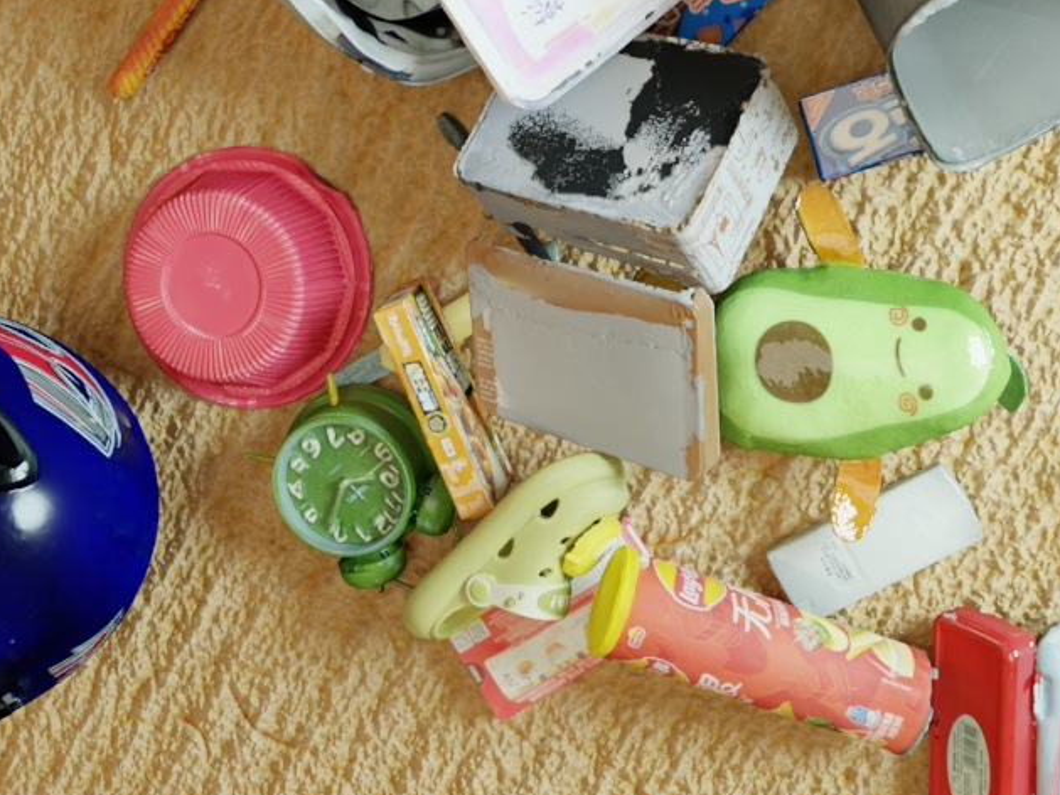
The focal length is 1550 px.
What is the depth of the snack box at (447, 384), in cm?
104.0
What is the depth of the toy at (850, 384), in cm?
98.3
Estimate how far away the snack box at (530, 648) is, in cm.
106.8
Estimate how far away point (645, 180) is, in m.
0.89
